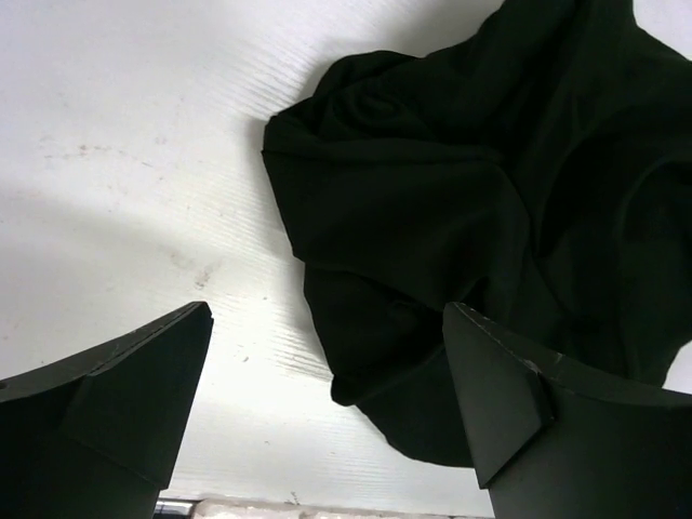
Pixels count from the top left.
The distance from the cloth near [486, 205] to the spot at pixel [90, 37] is 8.7 in.
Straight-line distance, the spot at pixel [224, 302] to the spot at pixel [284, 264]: 1.8 in.
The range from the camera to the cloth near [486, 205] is 9.2 in.
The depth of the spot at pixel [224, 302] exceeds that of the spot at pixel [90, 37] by 2.5 in.
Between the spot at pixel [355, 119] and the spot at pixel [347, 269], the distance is 3.4 in.
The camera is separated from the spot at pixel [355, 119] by 9.5 in.
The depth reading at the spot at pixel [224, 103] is 9.4 in.
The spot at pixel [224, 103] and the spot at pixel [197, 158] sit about 1.4 in from each other.
